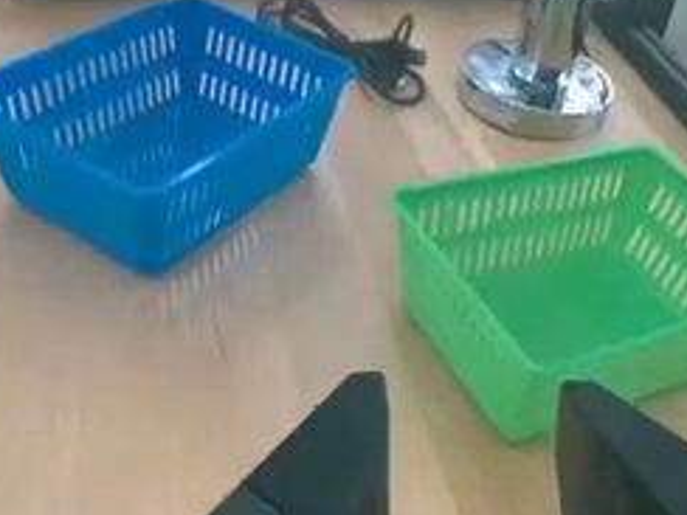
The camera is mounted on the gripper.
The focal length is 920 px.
Could you tell me the width of the blue basket seen at (156, 119) in millimetres?
=> 160
Estimate depth: the blue basket seen at (156, 119). (Unit: millimetres)
=> 488
